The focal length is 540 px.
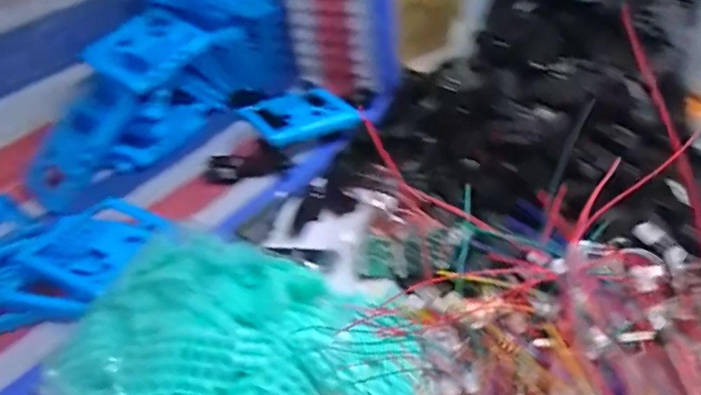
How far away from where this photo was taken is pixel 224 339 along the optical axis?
53.2 centimetres

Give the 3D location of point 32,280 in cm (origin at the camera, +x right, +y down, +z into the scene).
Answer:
(-39.9, 10.5, 68.1)

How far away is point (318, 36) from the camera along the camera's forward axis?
1.040m

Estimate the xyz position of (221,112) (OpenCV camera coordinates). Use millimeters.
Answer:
(-258, -167, 1103)

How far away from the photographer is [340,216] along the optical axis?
0.819 meters

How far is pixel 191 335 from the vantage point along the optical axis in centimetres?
54.5

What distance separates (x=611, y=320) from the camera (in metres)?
0.229

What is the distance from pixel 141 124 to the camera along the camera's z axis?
0.888m

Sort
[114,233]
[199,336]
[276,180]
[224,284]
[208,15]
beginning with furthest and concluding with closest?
[208,15] > [276,180] > [114,233] > [224,284] > [199,336]

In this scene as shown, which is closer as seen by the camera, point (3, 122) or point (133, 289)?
point (133, 289)

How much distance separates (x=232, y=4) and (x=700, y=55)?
2.609ft

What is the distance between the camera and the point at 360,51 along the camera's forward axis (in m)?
1.004

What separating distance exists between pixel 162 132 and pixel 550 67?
0.633m

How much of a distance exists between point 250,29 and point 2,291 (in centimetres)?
63.9

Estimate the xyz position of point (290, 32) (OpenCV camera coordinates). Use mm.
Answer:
(-119, -322, 1102)

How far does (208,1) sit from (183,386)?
2.455ft

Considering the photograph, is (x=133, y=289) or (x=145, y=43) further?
(x=145, y=43)

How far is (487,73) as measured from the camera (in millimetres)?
884

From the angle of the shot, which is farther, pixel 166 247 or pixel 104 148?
pixel 104 148

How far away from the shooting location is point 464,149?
0.840 meters

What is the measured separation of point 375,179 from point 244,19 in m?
0.457

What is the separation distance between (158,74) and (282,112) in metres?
0.208

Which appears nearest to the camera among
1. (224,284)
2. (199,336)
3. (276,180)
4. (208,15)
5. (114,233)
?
(199,336)
